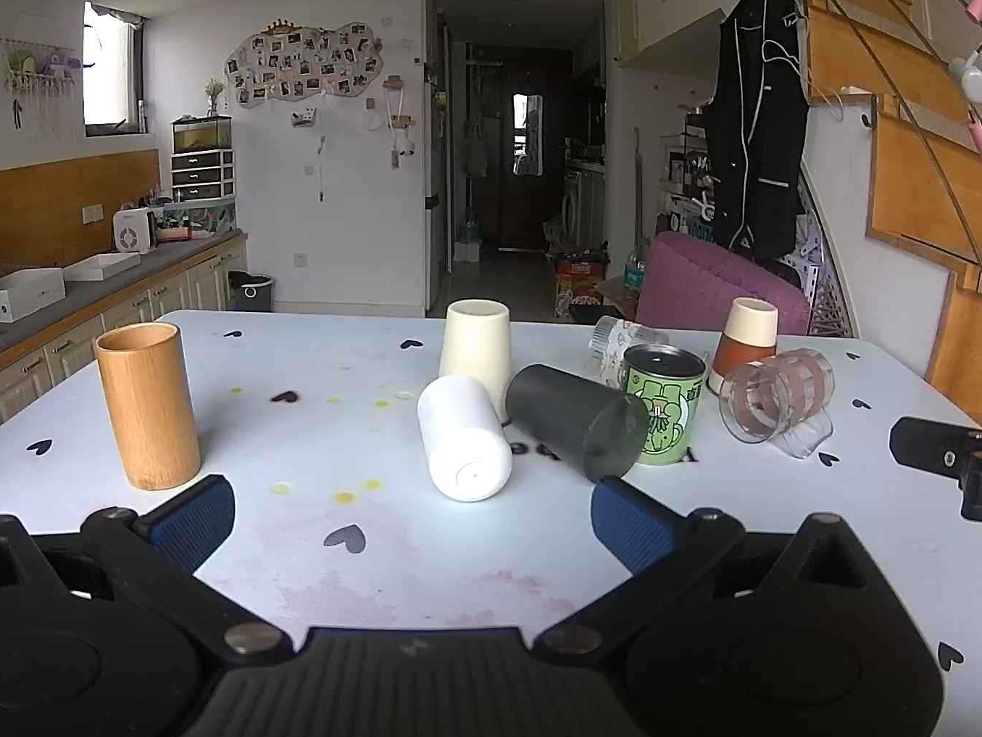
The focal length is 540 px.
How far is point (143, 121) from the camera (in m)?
2.762
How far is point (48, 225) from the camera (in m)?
2.035
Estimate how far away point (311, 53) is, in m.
2.581
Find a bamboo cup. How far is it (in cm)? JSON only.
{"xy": [146, 404], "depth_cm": 35.8}
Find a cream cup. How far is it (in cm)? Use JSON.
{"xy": [478, 347], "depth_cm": 45.8}
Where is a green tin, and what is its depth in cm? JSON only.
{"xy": [662, 404], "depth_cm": 39.5}
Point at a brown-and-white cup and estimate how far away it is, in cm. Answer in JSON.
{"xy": [748, 340], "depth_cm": 48.5}
